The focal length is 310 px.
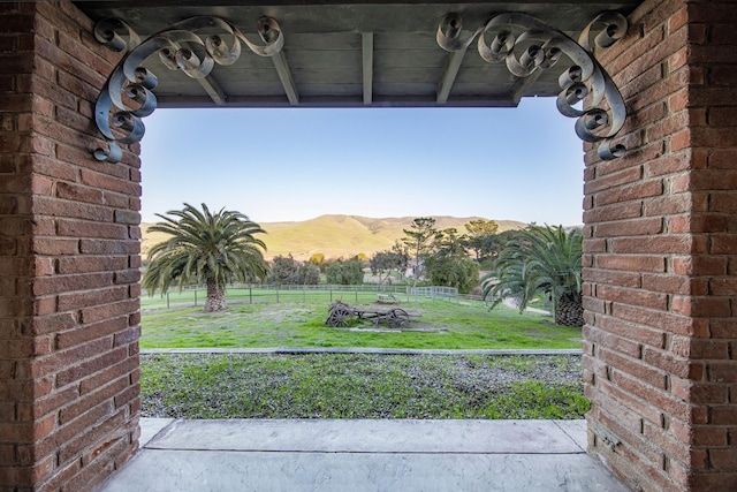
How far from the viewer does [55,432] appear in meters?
1.11

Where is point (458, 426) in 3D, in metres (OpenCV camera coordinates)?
(0.54, 1.07, 1.84)

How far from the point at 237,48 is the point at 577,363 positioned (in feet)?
14.8

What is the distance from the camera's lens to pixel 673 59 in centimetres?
107

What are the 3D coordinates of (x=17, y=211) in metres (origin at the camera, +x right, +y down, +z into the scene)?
(-1.16, -0.11, 1.03)

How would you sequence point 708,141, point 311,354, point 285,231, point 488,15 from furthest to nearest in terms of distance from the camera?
point 285,231 → point 311,354 → point 488,15 → point 708,141

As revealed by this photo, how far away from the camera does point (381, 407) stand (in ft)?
8.13

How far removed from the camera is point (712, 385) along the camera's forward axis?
3.26 feet

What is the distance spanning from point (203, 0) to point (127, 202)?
947mm

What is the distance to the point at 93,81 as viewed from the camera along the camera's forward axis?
130 cm

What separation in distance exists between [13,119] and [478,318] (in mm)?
8580

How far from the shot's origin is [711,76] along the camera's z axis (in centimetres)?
102

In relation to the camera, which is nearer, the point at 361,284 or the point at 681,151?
the point at 681,151

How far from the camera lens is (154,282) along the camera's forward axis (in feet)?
27.7

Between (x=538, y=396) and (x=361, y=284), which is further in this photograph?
(x=361, y=284)

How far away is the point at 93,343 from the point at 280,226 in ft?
90.4

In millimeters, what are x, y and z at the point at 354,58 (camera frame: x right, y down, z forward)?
(-81, -1054, 1747)

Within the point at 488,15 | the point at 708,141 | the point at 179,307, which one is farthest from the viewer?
the point at 179,307

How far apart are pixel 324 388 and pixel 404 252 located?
64.4 feet

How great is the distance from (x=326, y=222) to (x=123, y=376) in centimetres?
2934

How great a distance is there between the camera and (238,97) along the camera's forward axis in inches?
83.9

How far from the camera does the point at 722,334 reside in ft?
3.25

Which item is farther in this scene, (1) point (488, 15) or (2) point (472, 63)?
(2) point (472, 63)
